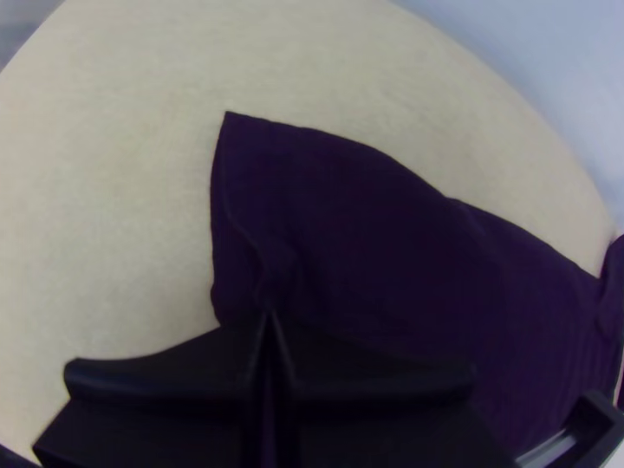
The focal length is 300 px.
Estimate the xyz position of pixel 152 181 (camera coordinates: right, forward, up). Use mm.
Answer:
(-75, 127, 26)

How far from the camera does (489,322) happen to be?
16.7cm

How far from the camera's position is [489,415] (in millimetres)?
158

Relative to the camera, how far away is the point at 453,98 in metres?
0.203

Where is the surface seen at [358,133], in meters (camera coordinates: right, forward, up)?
(0.028, 0.165, 0.057)

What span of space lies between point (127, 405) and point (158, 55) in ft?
0.603

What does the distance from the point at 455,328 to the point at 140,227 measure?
0.590 feet

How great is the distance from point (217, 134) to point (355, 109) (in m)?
0.083

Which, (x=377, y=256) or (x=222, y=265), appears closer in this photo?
(x=222, y=265)

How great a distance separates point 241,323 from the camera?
0.082 m

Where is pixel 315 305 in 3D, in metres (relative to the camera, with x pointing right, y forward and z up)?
(0.002, 0.139, -0.034)

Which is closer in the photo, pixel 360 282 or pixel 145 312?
pixel 145 312

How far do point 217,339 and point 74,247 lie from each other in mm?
100

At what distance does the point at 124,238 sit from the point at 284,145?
91 mm

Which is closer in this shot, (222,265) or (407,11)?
(222,265)

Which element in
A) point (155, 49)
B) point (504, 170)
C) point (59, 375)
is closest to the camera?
point (59, 375)

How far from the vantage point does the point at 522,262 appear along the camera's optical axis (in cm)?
18.1

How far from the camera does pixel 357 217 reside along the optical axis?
0.151m

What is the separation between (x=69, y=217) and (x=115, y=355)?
71 mm

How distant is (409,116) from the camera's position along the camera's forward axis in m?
0.181

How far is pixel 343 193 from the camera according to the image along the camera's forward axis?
0.151 m

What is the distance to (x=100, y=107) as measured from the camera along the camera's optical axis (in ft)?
0.407

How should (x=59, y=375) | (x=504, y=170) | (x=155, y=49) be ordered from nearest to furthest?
1. (x=59, y=375)
2. (x=155, y=49)
3. (x=504, y=170)
